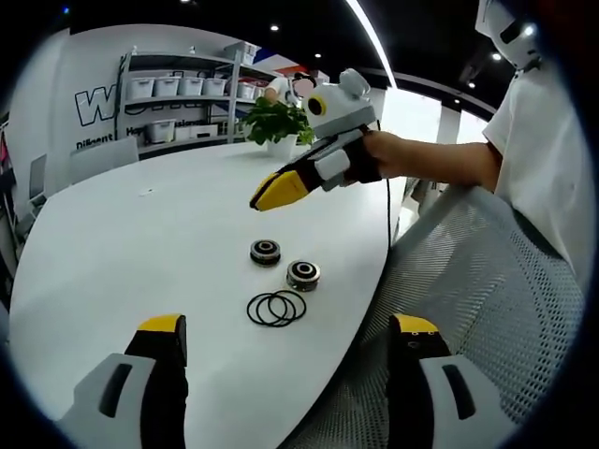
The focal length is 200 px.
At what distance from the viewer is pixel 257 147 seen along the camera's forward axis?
1.191 m

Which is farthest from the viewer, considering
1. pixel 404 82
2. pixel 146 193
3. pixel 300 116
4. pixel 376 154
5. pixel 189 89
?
pixel 404 82

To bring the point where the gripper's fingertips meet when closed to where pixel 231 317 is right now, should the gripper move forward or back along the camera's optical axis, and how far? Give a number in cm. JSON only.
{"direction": "forward", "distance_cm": 7.4}

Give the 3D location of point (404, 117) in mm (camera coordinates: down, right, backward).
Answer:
(-3123, 3076, -4325)

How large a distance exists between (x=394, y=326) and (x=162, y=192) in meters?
0.574

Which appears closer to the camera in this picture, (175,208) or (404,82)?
(175,208)

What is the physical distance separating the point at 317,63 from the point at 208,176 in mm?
5176

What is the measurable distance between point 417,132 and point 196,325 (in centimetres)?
610.0

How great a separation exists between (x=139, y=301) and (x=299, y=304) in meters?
0.199

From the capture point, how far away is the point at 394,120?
451.7cm

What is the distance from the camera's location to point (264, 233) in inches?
13.35

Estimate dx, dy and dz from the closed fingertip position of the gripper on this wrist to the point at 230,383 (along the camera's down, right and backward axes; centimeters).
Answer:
(7.7, -6.0, -1.0)

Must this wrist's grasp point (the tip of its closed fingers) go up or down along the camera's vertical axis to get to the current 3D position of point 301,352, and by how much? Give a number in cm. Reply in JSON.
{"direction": "down", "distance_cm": 6.2}

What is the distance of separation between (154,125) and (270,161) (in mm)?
1860

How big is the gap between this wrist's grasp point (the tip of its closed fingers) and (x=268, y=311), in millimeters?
100

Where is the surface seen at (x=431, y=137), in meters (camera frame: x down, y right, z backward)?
(-2.517, 3.804, -4.140)

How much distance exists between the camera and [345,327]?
0.637 feet

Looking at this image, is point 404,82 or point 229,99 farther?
point 404,82

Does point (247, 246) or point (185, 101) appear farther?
point (185, 101)

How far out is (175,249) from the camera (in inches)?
10.50

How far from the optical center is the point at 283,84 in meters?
1.364

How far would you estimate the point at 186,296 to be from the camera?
0.199m

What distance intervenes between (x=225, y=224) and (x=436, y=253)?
0.346 metres

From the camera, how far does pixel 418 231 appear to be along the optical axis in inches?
11.71

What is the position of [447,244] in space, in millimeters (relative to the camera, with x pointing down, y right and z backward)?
(22, 199, -202)

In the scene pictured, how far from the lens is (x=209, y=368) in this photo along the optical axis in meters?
0.134

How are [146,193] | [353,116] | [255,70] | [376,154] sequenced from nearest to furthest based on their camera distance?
[353,116]
[376,154]
[146,193]
[255,70]
